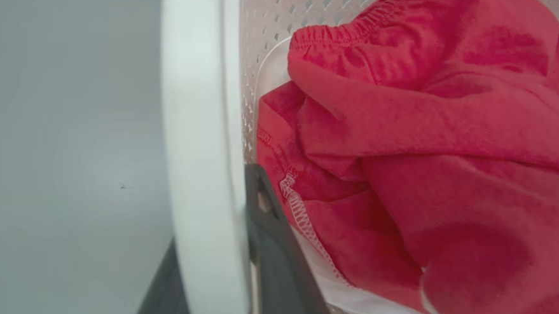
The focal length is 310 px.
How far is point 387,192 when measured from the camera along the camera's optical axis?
0.452 feet

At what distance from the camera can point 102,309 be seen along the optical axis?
0.193 metres

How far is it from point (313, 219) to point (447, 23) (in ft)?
0.373

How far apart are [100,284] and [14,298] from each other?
6.0cm

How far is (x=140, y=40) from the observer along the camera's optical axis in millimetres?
227

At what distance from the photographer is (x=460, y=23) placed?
0.156m

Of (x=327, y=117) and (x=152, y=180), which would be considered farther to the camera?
(x=152, y=180)

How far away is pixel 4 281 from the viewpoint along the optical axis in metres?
0.182

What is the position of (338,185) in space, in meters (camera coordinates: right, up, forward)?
(0.028, -0.014, 0.158)

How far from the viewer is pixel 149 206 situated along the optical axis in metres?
0.211

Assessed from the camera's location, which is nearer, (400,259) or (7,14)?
(400,259)

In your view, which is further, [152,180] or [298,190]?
[152,180]

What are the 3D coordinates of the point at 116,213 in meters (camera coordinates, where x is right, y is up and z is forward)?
(-0.116, -0.041, 0.206)

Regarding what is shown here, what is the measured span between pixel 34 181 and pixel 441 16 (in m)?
0.270

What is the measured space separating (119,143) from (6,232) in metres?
0.102

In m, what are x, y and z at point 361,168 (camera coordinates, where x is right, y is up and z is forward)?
(0.038, -0.006, 0.151)

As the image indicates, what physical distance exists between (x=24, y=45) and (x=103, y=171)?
0.384 feet

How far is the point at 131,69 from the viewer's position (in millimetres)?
223

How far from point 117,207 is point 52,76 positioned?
11.2cm

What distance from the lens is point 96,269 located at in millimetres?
197

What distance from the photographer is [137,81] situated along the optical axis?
0.731 ft
